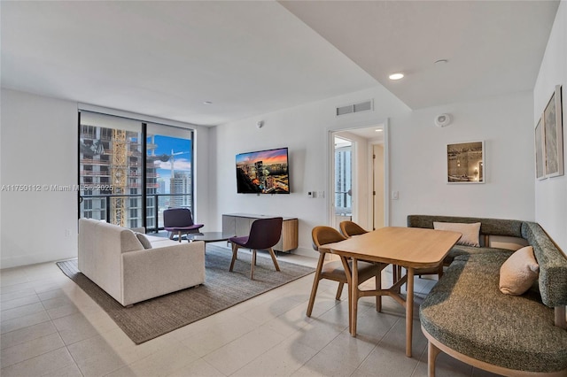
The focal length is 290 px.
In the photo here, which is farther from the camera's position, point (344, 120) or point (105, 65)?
point (344, 120)

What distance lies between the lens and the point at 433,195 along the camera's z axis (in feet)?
12.5

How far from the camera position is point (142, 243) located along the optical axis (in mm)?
3135

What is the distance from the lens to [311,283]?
11.9 ft

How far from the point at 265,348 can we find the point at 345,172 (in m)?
4.75

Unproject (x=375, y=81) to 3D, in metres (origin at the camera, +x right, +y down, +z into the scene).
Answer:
(1.28, -1.49, 4.03)

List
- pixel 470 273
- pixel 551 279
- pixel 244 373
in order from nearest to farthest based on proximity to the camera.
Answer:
pixel 551 279 → pixel 244 373 → pixel 470 273

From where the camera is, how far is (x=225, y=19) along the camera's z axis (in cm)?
251

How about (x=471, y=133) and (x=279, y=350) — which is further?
(x=471, y=133)

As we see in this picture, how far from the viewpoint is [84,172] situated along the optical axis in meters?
5.21

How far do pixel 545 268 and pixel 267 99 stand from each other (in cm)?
414

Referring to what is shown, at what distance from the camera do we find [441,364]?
1954mm

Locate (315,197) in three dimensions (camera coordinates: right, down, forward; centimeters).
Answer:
(56, 16, 498)

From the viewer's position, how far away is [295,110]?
5242 millimetres

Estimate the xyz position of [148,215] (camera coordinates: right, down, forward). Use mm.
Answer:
(-2834, 567, 6051)

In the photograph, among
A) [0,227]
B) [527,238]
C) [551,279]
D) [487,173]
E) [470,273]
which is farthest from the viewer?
[0,227]

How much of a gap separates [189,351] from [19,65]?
153 inches

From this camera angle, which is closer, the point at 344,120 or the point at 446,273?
the point at 446,273

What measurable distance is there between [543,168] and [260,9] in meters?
2.71

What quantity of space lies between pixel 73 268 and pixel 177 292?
213 cm

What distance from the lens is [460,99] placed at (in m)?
3.54

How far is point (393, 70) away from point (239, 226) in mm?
3739

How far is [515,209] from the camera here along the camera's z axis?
10.9ft
